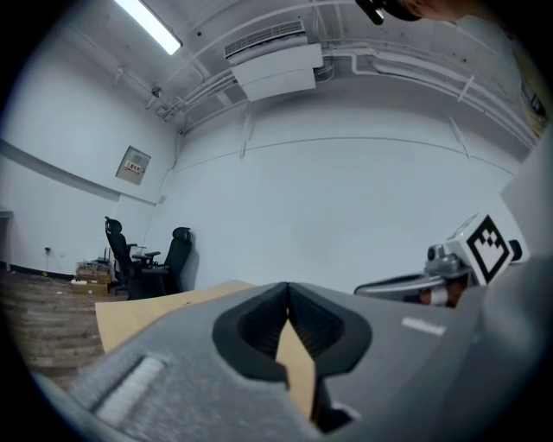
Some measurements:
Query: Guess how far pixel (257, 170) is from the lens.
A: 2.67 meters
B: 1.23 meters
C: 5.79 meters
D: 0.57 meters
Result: B
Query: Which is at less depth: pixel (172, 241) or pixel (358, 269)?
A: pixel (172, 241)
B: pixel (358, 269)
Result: B
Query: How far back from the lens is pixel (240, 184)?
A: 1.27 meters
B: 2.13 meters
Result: A
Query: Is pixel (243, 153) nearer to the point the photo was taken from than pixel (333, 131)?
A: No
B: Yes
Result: A
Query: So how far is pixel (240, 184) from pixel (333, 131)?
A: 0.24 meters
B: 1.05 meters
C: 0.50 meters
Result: B
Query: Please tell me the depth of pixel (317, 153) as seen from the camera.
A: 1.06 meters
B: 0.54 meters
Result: A
